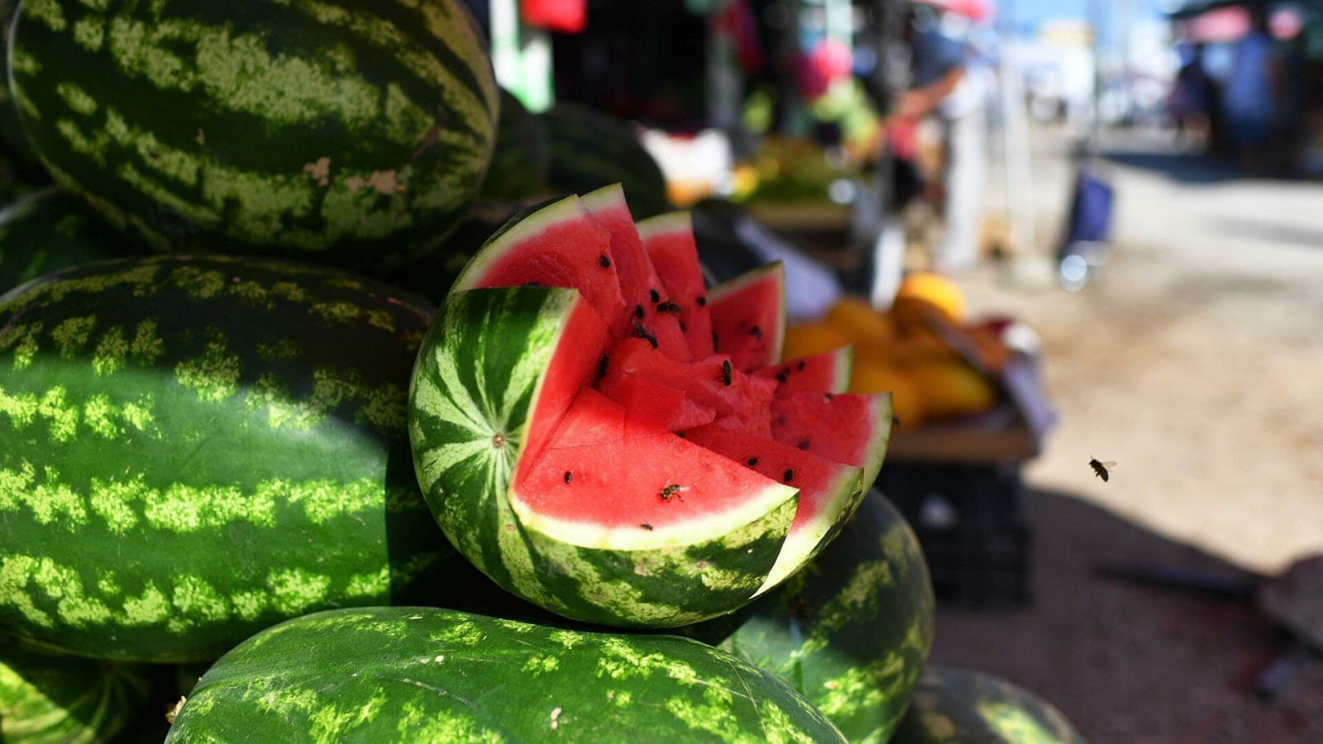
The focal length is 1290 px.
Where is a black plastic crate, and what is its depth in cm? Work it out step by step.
Position in the image: (966, 528)
Edges: (910, 462), (1022, 603)
Size in the image = √((1022 − 910)² + (603 − 462)²) = 180 px
Physical size ≈ 30.4 cm
Depth = focal length × physical size / size in the image = 1290 × 30.4 / 180 = 217.9 cm
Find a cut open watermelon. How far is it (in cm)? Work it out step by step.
Position in the image: (628, 428)
Edges: (429, 332), (838, 527)
Size in the image = √((838 − 429)² + (527 − 332)²) = 453 px
Physical size ≈ 25.8 cm
Depth = focal length × physical size / size in the image = 1290 × 25.8 / 453 = 73.5 cm
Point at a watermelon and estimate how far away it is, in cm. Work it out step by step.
Position in the image: (484, 687)
Edges: (198, 682), (839, 735)
Size in the image = √((839 − 198)² + (735 − 682)²) = 643 px
Physical size ≈ 36.7 cm
Depth = focal length × physical size / size in the image = 1290 × 36.7 / 643 = 73.6 cm
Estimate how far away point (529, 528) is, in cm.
70.2
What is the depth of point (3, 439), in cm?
81.9
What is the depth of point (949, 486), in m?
2.16
